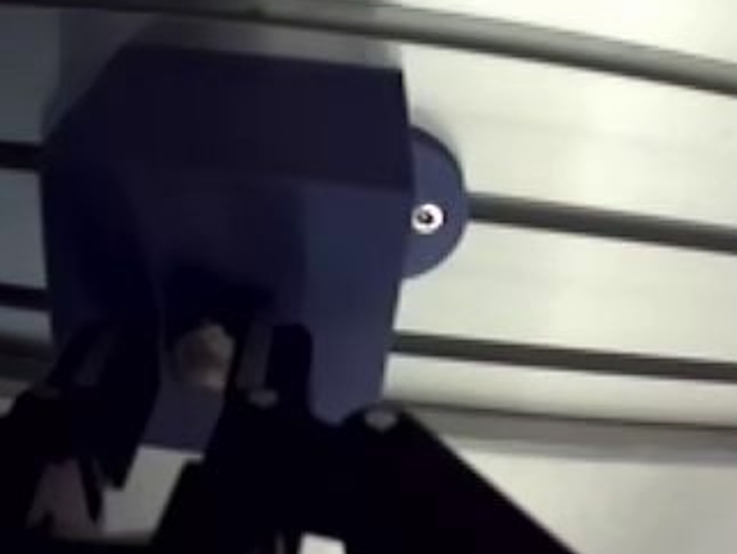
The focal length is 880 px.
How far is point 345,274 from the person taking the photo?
173mm

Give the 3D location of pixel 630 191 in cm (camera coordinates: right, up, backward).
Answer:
(7.5, 2.4, -24.3)

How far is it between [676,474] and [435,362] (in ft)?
0.320

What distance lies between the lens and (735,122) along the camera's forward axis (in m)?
0.231

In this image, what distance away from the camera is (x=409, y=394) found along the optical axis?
28.3 centimetres

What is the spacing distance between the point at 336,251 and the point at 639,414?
0.539 ft

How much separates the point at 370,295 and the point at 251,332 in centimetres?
2.6

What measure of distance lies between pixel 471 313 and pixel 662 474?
0.312ft

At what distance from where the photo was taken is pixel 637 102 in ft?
0.751

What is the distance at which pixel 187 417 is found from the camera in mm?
191

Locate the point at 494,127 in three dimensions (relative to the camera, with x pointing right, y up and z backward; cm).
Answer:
(3.4, 4.0, -23.3)

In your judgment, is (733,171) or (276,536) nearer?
(276,536)

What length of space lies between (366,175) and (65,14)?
10.4cm

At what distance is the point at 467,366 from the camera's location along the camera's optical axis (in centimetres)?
27.8

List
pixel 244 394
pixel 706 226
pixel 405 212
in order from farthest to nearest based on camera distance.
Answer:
pixel 706 226, pixel 405 212, pixel 244 394

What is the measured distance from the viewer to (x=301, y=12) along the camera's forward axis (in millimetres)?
221

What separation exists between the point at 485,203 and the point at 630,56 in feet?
0.194

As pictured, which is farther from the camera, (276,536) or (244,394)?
(244,394)

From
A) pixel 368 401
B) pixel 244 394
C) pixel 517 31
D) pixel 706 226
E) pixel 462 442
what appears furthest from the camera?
pixel 462 442

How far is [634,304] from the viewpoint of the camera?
26.4cm

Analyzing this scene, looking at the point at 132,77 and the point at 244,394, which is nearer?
the point at 244,394

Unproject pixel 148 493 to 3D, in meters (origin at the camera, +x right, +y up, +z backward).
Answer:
(-0.077, -0.076, -0.296)

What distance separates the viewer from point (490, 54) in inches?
8.79
